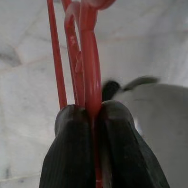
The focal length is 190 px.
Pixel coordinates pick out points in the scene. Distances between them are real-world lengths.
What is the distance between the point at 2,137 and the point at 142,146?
2.306ft

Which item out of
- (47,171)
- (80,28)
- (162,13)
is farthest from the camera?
(162,13)

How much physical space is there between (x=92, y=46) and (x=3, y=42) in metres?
0.645

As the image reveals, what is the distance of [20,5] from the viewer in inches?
24.27

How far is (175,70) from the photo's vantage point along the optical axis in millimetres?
676

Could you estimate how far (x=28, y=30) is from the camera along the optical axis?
0.626 meters

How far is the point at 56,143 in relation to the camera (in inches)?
2.67

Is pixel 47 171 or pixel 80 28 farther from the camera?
pixel 80 28

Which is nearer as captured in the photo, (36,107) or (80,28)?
(80,28)

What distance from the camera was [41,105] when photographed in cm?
65.0

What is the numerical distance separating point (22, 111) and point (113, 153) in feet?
2.121

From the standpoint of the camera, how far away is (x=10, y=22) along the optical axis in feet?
2.039

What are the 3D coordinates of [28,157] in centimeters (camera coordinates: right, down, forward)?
(-23.7, 23.1, 67.6)

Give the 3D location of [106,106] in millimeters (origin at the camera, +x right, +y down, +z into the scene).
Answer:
(5, 5, 84)

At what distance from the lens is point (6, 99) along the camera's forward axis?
2.126 feet

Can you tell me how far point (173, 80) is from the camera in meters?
0.681

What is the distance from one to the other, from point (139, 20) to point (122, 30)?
0.194 ft
